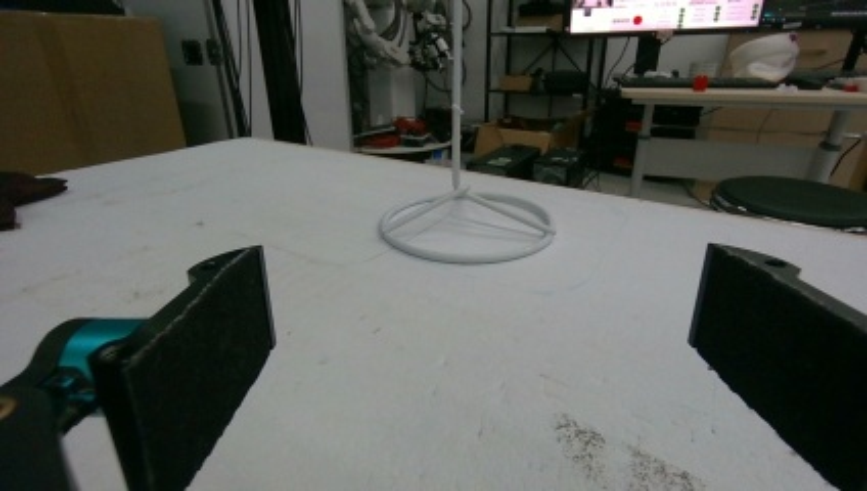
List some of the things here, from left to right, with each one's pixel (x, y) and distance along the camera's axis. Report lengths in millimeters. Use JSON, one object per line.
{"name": "cardboard box", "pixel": [76, 91], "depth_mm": 1665}
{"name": "white desk", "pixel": [401, 150], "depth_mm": 3140}
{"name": "white wire stand", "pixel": [465, 226], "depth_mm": 352}
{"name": "cardboard box", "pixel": [506, 82], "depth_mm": 3225}
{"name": "black storage case", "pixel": [514, 160], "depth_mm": 1747}
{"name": "cardboard box", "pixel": [542, 134], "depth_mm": 2525}
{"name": "cardboard box", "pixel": [551, 21], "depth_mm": 3047}
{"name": "black storage case", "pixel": [563, 166], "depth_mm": 1760}
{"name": "black storage case", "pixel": [567, 82], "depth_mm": 2891}
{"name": "white desk", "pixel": [569, 365], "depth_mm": 201}
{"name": "white desk", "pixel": [704, 160], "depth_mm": 1651}
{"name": "white helmet", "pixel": [771, 58], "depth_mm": 1390}
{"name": "black round stool", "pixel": [782, 199], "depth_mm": 954}

